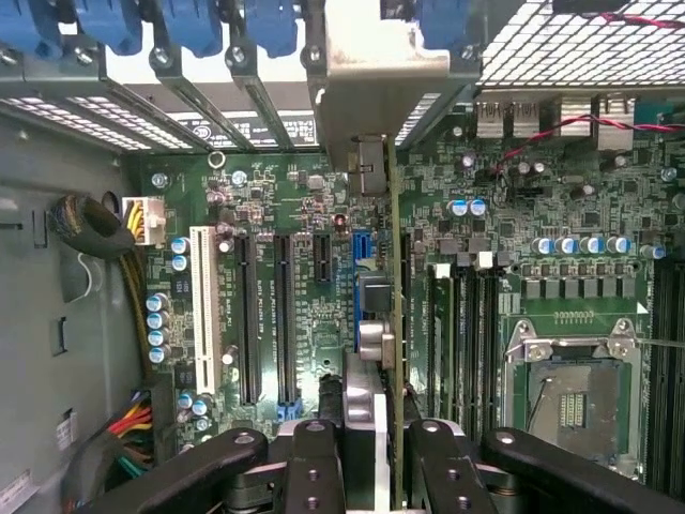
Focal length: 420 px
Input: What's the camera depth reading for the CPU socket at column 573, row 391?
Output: ~0.229 meters
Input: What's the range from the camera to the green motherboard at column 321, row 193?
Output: ~0.222 meters
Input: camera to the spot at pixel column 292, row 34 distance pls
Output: ~0.103 meters
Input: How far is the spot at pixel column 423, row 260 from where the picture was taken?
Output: ~0.225 meters
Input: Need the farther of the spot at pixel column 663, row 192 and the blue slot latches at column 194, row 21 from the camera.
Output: the spot at pixel column 663, row 192
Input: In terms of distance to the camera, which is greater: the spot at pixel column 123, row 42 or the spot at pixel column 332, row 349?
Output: the spot at pixel column 332, row 349
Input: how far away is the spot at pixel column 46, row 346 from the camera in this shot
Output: ~0.160 meters
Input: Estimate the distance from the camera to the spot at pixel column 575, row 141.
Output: ~0.205 meters
